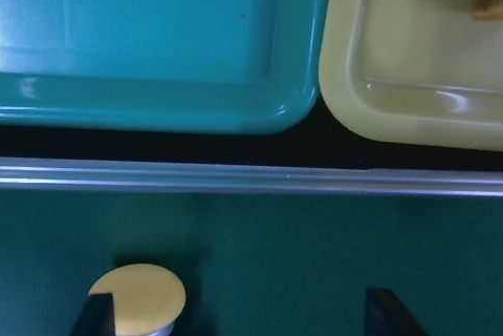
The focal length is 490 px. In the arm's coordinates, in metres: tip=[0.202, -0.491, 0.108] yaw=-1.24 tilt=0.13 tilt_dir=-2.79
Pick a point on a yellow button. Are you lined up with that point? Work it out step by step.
Yellow button: at (149, 294)
Spot straight below the gripper: (229, 246)
Offset right in the picture ≈ -0.033 m
Offset up in the picture ≈ -0.013 m
Picture right, in the arm's axes = (cos(yaw), sin(yaw)) = (cos(-1.24), sin(-1.24)) = (0.325, -0.946)
Picture up, in the arm's axes = (-sin(yaw), cos(yaw)) = (0.946, 0.325)
Move = offset right · picture right + offset up · picture up = -0.033 · (0.325, -0.946) + (-0.013) · (0.946, 0.325) = (-0.023, 0.027) m
Goal = tip + move = (0.202, -0.491) + (-0.023, 0.027) = (0.179, -0.464) m
Distance to move = √((-0.023)² + 0.027²) = 0.035 m
Lined up (within 0.02 m)? 0.035 ≥ 0.02, so no
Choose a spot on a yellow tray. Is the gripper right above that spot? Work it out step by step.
Yellow tray: at (414, 71)
Spot straight below the gripper: (229, 246)
Offset right in the picture ≈ 0.100 m
Offset up in the picture ≈ 0.062 m
Picture right, in the arm's axes = (cos(yaw), sin(yaw)) = (cos(-1.24), sin(-1.24)) = (0.325, -0.946)
Picture up, in the arm's axes = (-sin(yaw), cos(yaw)) = (0.946, 0.325)
Move = offset right · picture right + offset up · picture up = 0.100 · (0.325, -0.946) + 0.062 · (0.946, 0.325) = (0.091, -0.074) m
Goal = tip + move = (0.202, -0.491) + (0.091, -0.074) = (0.293, -0.565) m
Distance to move = √(0.091² + (-0.074)²) = 0.117 m
Lined up (within 0.02 m)? 0.117 ≥ 0.02, so no
